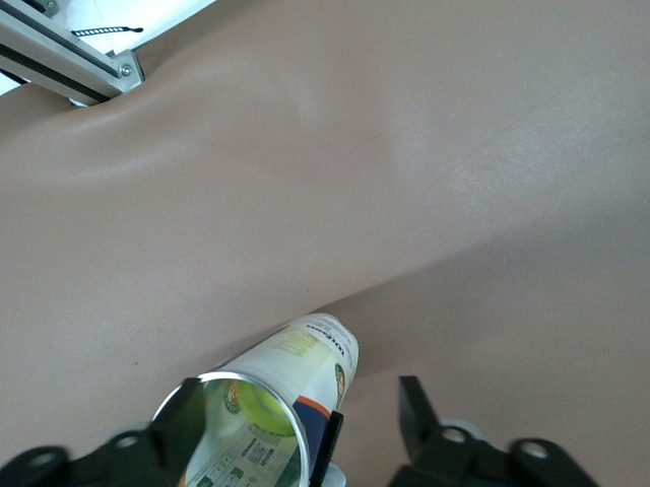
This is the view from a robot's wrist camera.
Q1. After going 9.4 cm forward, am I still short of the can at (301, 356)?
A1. no

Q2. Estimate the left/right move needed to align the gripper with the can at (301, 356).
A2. Taken left-right from the claw, the can at (301, 356) is located 0.4 cm left.

